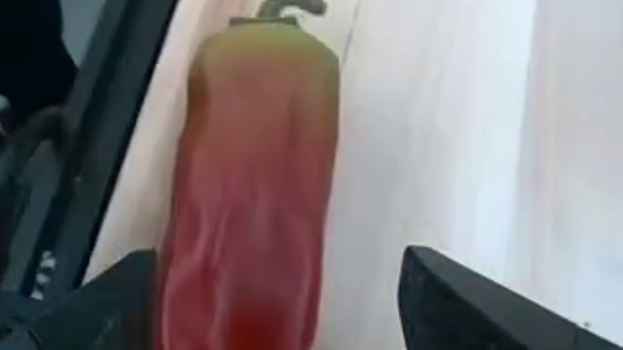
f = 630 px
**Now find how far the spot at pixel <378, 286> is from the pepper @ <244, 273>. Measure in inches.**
around 1.6 in

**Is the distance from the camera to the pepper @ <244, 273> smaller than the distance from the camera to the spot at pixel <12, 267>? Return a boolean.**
true

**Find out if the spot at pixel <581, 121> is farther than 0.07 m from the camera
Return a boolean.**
true

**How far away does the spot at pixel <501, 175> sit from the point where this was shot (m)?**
around 0.160 m

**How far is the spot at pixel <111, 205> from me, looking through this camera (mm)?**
around 157 mm

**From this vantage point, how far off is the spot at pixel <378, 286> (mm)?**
around 149 mm

